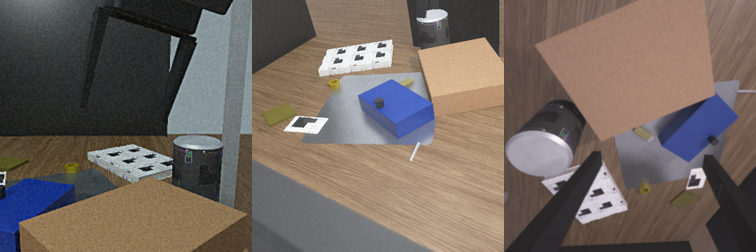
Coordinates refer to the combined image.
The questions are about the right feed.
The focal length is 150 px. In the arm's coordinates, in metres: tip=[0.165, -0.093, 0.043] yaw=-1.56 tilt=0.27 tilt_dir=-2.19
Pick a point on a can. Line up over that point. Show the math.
Can: at (547, 140)
Spot straight below the gripper: (638, 112)
Gap right in the image ≈ -0.115 m
Gap up in the image ≈ 0.000 m
Image right, in the arm's axes = (cos(yaw), sin(yaw)) = (cos(-1.56), sin(-1.56)) = (0.011, -1.000)
Image up, in the arm's axes = (-sin(yaw), cos(yaw)) = (1.000, 0.011)
Move = gap right * image right + gap up * image up = -0.115 * (0.011, -1.000) + 0.000 * (1.000, 0.011) = (-0.001, 0.115) m
New position = tip + move = (0.165, -0.093) + (-0.001, 0.115) = (0.164, 0.022) m
Length of the move = sqrt((-0.001)^2 + 0.115^2) = 0.115 m
Lined up before the move (within 0.02 m)? 0.115 >= 0.02, so no
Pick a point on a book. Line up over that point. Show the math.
Book: at (598, 197)
Spot straight below the gripper: (638, 112)
Gap right in the image ≈ -0.104 m
Gap up in the image ≈ -0.244 m
Image right, in the arm's axes = (cos(yaw), sin(yaw)) = (cos(-1.56), sin(-1.56)) = (0.011, -1.000)
Image up, in the arm's axes = (-sin(yaw), cos(yaw)) = (1.000, 0.011)
Move = gap right * image right + gap up * image up = -0.104 * (0.011, -1.000) + (-0.244) * (1.000, 0.011) = (-0.245, 0.101) m
New position = tip + move = (0.165, -0.093) + (-0.245, 0.101) = (-0.080, 0.008) m
Length of the move = sqrt((-0.245)^2 + 0.101^2) = 0.265 m
Lined up before the move (within 0.02 m)? 0.265 >= 0.02, so no
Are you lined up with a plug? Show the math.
Plug: at (643, 133)
Spot straight below the gripper: (638, 112)
Gap right in the image ≈ 0.014 m
Gap up in the image ≈ -0.069 m
Image right, in the arm's axes = (cos(yaw), sin(yaw)) = (cos(-1.56), sin(-1.56)) = (0.011, -1.000)
Image up, in the arm's axes = (-sin(yaw), cos(yaw)) = (1.000, 0.011)
Move = gap right * image right + gap up * image up = 0.014 * (0.011, -1.000) + (-0.069) * (1.000, 0.011) = (-0.069, -0.015) m
New position = tip + move = (0.165, -0.093) + (-0.069, -0.015) = (0.096, -0.108) m
Length of the move = sqrt((-0.069)^2 + (-0.015)^2) = 0.071 m
Lined up (within 0.02 m)? 0.071 >= 0.02, so no
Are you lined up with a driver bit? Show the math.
Driver bit: at (747, 91)
Spot straight below the gripper: (638, 112)
Gap right in the image ≈ 0.238 m
Gap up in the image ≈ 0.009 m
Image right, in the arm's axes = (cos(yaw), sin(yaw)) = (cos(-1.56), sin(-1.56)) = (0.011, -1.000)
Image up, in the arm's axes = (-sin(yaw), cos(yaw)) = (1.000, 0.011)
Move = gap right * image right + gap up * image up = 0.238 * (0.011, -1.000) + 0.009 * (1.000, 0.011) = (0.012, -0.238) m
New position = tip + move = (0.165, -0.093) + (0.012, -0.238) = (0.177, -0.331) m
Length of the move = sqrt(0.012^2 + (-0.238)^2) = 0.238 m
Lined up (within 0.02 m)? 0.238 >= 0.02, so no
